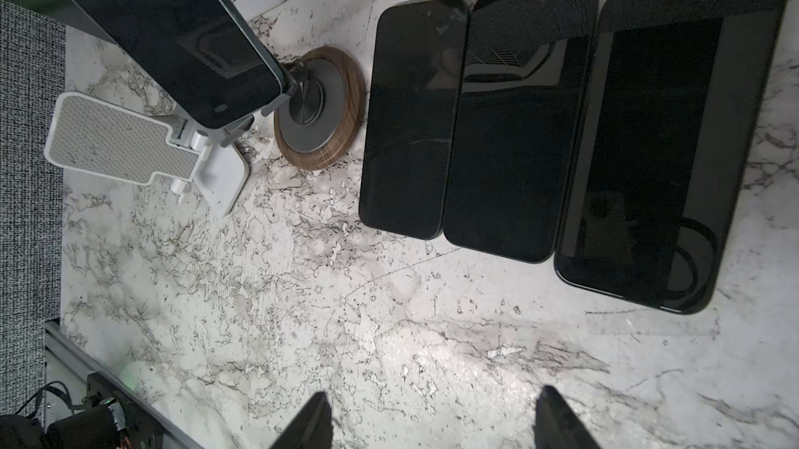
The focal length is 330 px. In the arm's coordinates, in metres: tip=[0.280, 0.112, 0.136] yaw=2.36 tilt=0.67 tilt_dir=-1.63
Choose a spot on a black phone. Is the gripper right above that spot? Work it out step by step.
Black phone: pixel (535, 22)
Spot straight below the gripper: (510, 313)
Error right in the picture ≈ 0.018 m
Error up in the picture ≈ 0.159 m
Picture right, in the arm's axes = (cos(yaw), sin(yaw)) = (cos(2.36), sin(2.36)) = (-0.710, 0.704)
Picture up, in the arm's axes = (-sin(yaw), cos(yaw)) = (-0.704, -0.710)
Move = error right · picture right + error up · picture up = 0.018 · (-0.710, 0.704) + 0.159 · (-0.704, -0.710) = (-0.125, -0.100) m
New position = tip + move = (0.280, 0.112) + (-0.125, -0.100) = (0.155, 0.012) m
Length of the move = √((-0.125)² + (-0.100)²) = 0.160 m
Lined up (within 0.02 m)? 0.160 ≥ 0.02, so no
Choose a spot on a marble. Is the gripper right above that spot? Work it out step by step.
Marble: pixel (741, 404)
Spot straight below the gripper: (510, 313)
Error right in the picture ≈ 0.107 m
Error up in the picture ≈ -0.029 m
Picture right, in the arm's axes = (cos(yaw), sin(yaw)) = (cos(2.36), sin(2.36)) = (-0.710, 0.704)
Picture up, in the arm's axes = (-sin(yaw), cos(yaw)) = (-0.704, -0.710)
Move = error right · picture right + error up · picture up = 0.107 · (-0.710, 0.704) + (-0.029) · (-0.704, -0.710) = (-0.056, 0.096) m
New position = tip + move = (0.280, 0.112) + (-0.056, 0.096) = (0.224, 0.208) m
Length of the move = √((-0.056)² + 0.096²) = 0.111 m
Lined up (within 0.02 m)? 0.111 ≥ 0.02, so no
